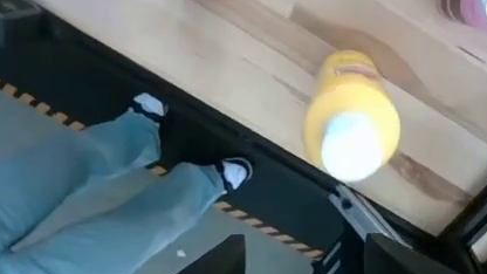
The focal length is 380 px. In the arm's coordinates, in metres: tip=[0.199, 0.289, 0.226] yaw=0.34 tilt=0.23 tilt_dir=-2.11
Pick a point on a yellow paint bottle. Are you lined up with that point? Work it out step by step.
Yellow paint bottle: pixel (350, 120)
Spot straight below the gripper: (330, 153)
Error right in the image ~ 0.008 m
Error up in the image ~ 0.013 m
Image right, in the arm's axes = (cos(yaw), sin(yaw)) = (cos(0.34), sin(0.34)) = (0.943, 0.333)
Image up, in the arm's axes = (-sin(yaw), cos(yaw)) = (-0.333, 0.943)
Move = error right * image right + error up * image up = 0.008 * (0.943, 0.333) + 0.013 * (-0.333, 0.943) = (0.003, 0.015) m
Goal = tip + move = (0.199, 0.289) + (0.003, 0.015) = (0.202, 0.304) m
Distance to move = sqrt(0.003**2 + 0.015**2) = 0.015 m
Lined up (within 0.02 m)? 0.015 < 0.02, so yes
